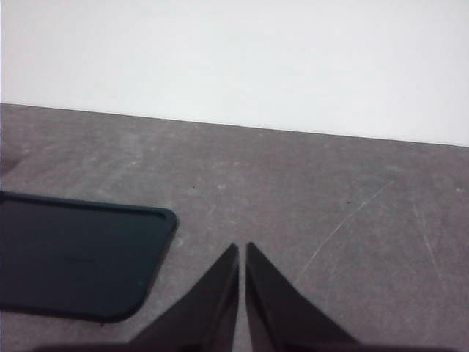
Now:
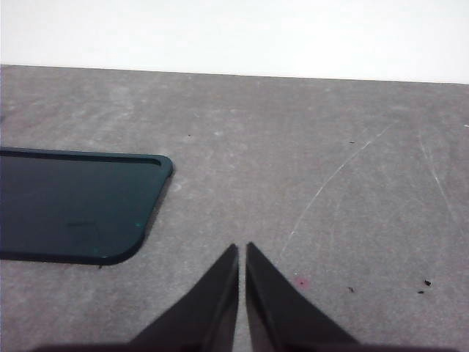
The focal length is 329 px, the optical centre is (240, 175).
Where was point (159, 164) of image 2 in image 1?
[163, 218]
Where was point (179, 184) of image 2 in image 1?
[181, 239]
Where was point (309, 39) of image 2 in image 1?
[310, 98]
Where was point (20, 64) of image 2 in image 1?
[37, 106]
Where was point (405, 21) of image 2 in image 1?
[401, 87]
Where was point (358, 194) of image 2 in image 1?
[353, 258]
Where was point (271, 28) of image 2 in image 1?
[275, 86]
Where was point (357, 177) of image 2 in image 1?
[353, 239]
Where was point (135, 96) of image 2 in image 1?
[144, 144]
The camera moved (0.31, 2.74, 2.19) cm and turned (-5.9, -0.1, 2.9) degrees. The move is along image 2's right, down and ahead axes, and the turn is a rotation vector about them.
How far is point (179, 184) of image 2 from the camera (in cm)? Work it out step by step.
In image 1: (181, 239)
Lens distortion: small
With the camera's turn undone = (181, 239) rotated by (5.9, 0.1, -2.9) degrees = (185, 207)
Shift in y = 207 - 184 = 23 px
Pixels from centre = 207 - 175 = 32 px
Depth = (focal length * move down - pixels from centre * move ahead) / shift = (329 * 2.74 - 32 * 2.19) / 23 = (901.46 - 70.08) / 23 = 831.38 / 23 = 36.1 cm
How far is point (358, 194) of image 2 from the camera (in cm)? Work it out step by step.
In image 1: (353, 258)
Lens distortion: small
With the camera's turn undone = (353, 258) rotated by (5.9, 0.1, -2.9) degrees = (355, 217)
Shift in y = 217 - 194 = 23 px
Pixels from centre = 217 - 175 = 42 px
Depth = (focal length * move down - pixels from centre * move ahead) / shift = (329 * 2.74 - 42 * 2.19) / 23 = (901.46 - 91.98) / 23 = 809.48 / 23 = 35.2 cm
